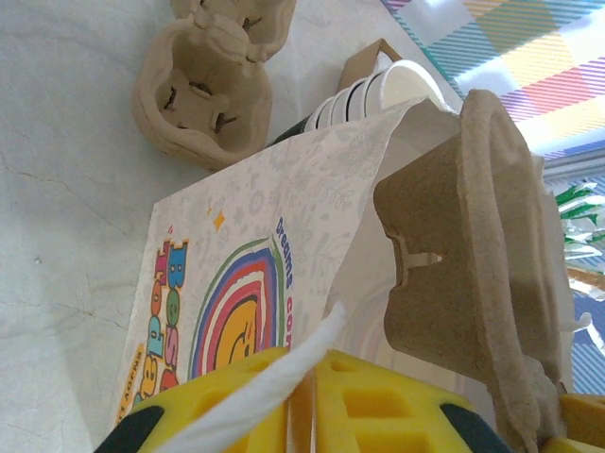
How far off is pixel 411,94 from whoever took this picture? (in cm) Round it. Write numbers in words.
Twenty-nine centimetres

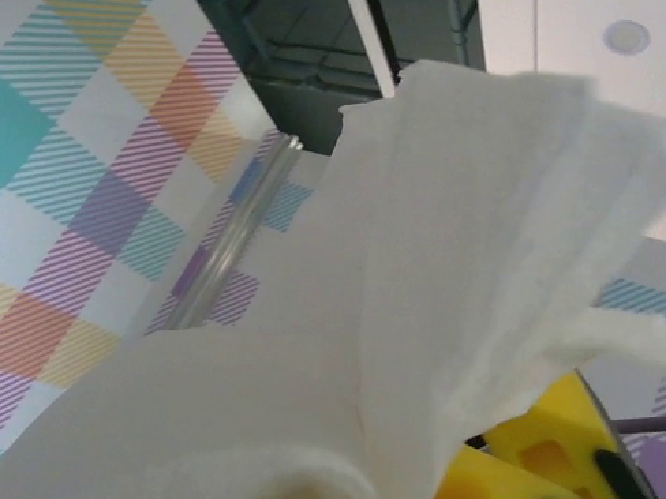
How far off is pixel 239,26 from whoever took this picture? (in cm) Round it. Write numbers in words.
Three hundred one centimetres

